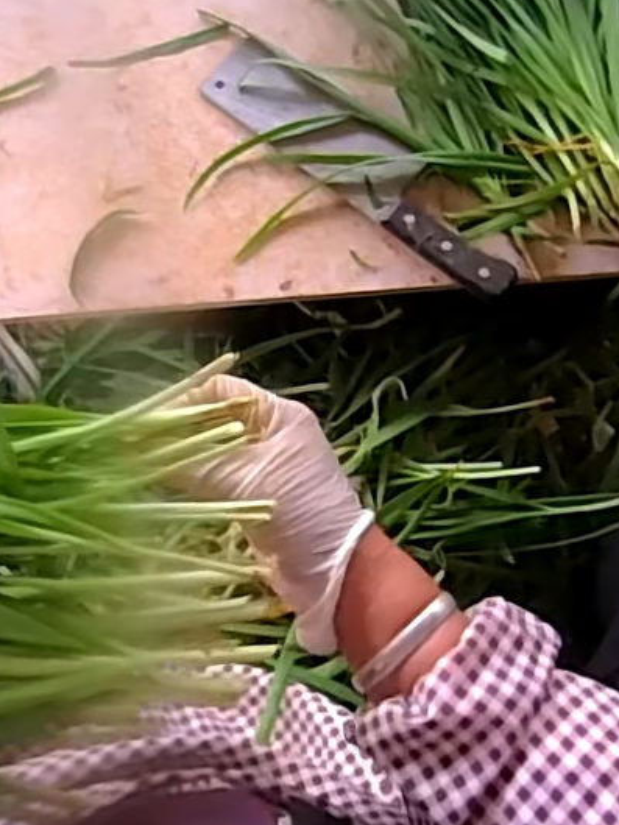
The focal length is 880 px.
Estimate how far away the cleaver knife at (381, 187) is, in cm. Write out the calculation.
Edges: (220, 64), (517, 281)
True size across the line of sight ≈ 26.6 cm
Apparent size = sqrt((517 - 220)^2 + (281 - 64)^2) = 368 px
Depth = focal length * true size / apparent size = 880 * 26.6 / 368 = 63.6 cm
